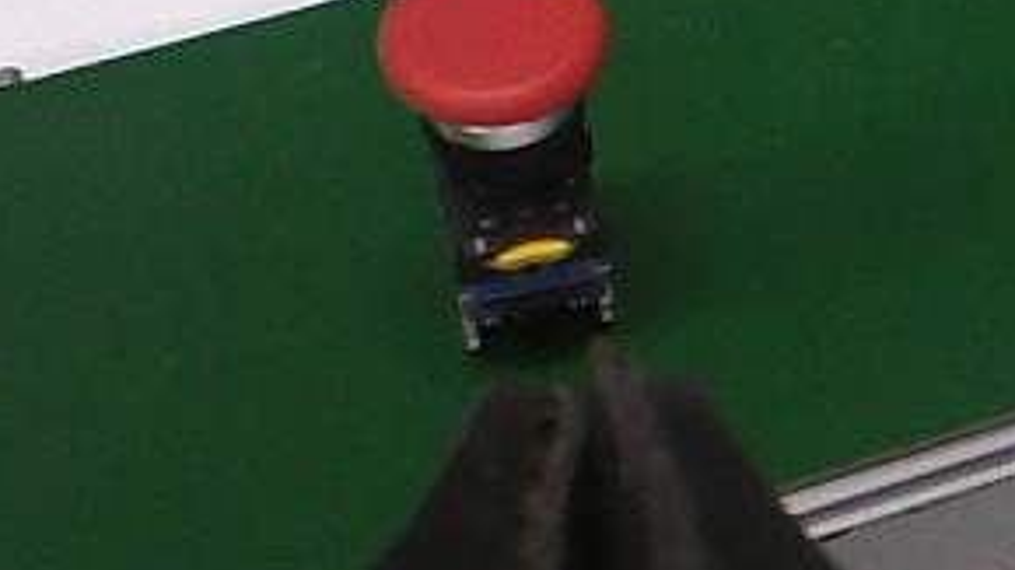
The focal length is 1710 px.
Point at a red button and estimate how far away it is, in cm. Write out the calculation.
Position in the image: (491, 40)
Edges: (379, 36), (607, 36)
Apparent span = 607 - 379 = 228 px
Actual span ~ 3.7 cm
Depth = focal length * actual span / apparent span = 1710 * 3.7 / 228 = 27.8 cm
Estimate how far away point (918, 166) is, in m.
0.352
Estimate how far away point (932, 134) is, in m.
0.357
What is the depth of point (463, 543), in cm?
9.3
